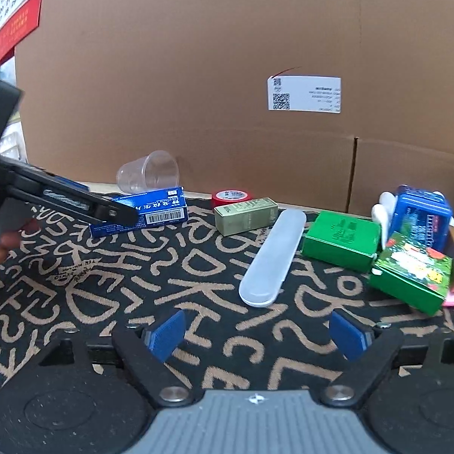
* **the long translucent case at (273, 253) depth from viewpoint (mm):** 239
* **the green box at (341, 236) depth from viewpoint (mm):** 243
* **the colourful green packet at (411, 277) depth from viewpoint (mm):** 179
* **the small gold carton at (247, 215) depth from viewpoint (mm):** 277
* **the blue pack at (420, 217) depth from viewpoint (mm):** 218
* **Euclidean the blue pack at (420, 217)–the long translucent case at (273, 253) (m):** 0.137
